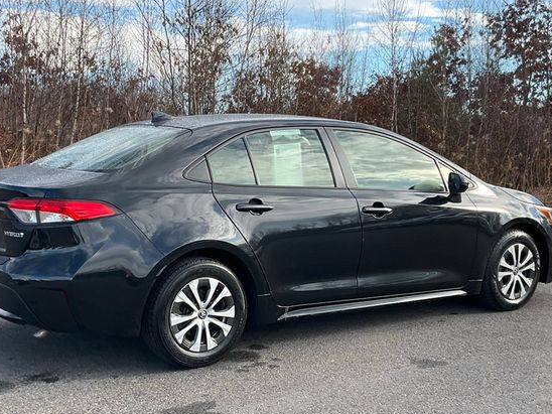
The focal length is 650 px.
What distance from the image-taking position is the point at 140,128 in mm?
4805

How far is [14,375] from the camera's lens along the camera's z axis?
392 centimetres

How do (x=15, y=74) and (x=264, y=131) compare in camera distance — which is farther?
(x=15, y=74)

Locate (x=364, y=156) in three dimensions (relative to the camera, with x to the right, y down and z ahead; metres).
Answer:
(0.66, -0.38, 4.93)

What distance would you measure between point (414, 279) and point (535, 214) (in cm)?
144

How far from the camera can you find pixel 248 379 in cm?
399

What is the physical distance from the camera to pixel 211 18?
43.4 feet

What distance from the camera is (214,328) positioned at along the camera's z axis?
4.18 m

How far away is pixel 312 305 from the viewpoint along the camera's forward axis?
15.1ft

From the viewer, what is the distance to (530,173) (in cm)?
1399

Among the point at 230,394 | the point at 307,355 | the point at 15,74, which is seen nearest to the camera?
the point at 230,394

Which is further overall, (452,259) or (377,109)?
(377,109)

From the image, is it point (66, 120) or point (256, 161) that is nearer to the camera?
point (256, 161)

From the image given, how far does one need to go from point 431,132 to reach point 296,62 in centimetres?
345

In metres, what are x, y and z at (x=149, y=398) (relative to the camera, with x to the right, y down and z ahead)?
(-0.71, 1.08, 3.66)

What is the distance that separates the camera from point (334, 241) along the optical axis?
4.57 m

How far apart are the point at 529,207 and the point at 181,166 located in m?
3.17

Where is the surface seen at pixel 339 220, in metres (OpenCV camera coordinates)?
(0.45, 0.09, 4.60)

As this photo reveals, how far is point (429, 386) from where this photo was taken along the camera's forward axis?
12.9 feet

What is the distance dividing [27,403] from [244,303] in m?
1.43

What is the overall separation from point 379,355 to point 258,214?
127 cm

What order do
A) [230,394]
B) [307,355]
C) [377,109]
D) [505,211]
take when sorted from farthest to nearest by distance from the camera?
[377,109] → [505,211] → [307,355] → [230,394]

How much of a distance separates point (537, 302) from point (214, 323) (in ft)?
10.7
